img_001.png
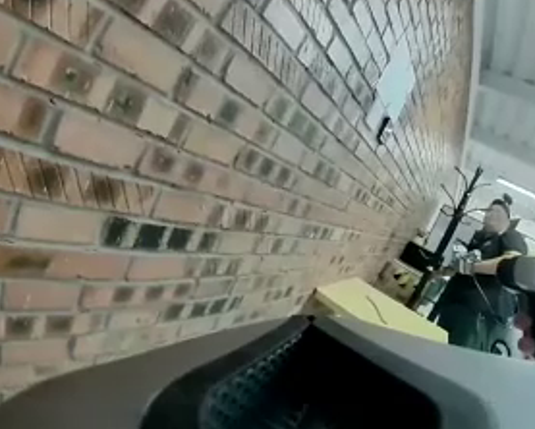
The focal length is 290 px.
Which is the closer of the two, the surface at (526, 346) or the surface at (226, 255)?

surface at (526, 346)

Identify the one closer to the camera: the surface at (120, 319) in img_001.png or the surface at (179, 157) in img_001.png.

surface at (179, 157) in img_001.png

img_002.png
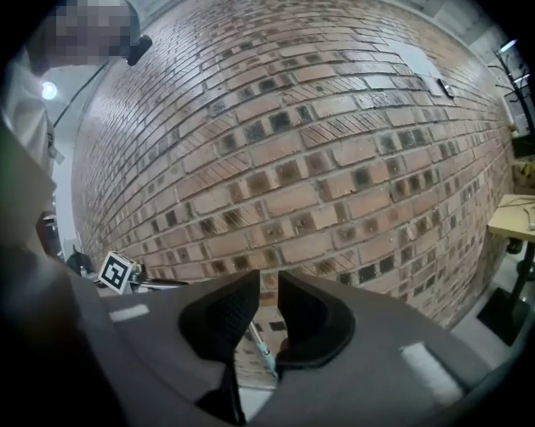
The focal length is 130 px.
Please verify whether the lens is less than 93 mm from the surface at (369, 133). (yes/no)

No

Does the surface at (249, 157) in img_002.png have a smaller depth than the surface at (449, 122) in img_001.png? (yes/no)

Yes

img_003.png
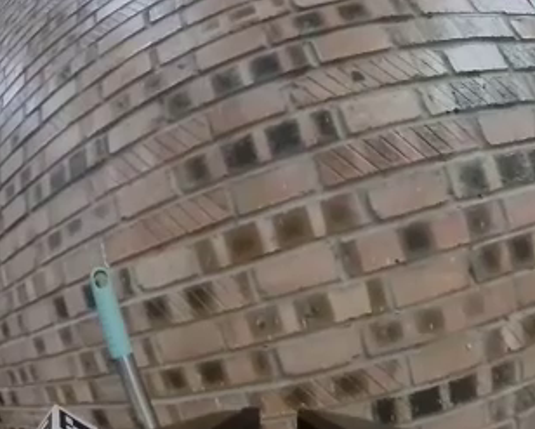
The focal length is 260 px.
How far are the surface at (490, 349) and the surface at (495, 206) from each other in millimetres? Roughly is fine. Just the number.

208

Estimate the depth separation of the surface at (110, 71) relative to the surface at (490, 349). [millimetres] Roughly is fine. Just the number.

195

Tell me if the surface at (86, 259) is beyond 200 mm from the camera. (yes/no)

Yes

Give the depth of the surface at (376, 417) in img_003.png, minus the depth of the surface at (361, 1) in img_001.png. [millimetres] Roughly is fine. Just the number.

-247

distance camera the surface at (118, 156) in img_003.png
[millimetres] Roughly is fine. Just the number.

430

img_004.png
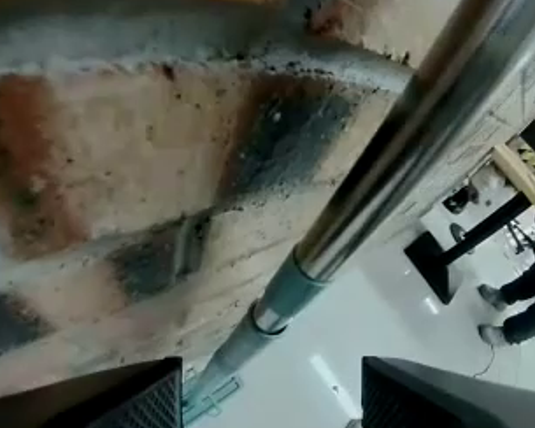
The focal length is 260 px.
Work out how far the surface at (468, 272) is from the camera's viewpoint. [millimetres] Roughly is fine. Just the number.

1592

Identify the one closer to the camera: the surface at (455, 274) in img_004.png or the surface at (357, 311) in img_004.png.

surface at (357, 311) in img_004.png

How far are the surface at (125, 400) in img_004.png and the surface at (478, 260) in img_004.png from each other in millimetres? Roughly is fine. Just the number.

2423

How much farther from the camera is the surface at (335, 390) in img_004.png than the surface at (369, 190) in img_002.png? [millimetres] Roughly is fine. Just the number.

559

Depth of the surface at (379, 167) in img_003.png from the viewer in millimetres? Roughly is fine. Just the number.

343

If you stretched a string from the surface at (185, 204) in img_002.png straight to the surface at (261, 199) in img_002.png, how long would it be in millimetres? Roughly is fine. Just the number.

227

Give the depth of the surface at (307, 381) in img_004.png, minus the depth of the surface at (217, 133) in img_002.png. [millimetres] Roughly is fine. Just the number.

505

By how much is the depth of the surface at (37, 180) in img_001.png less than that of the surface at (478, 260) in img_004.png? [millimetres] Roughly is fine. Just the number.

1446

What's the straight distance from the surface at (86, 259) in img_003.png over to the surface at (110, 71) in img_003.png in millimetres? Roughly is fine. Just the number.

361

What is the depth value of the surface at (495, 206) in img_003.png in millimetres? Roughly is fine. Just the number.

303

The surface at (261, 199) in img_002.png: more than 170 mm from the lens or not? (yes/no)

Yes

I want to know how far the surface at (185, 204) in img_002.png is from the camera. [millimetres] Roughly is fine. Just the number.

331

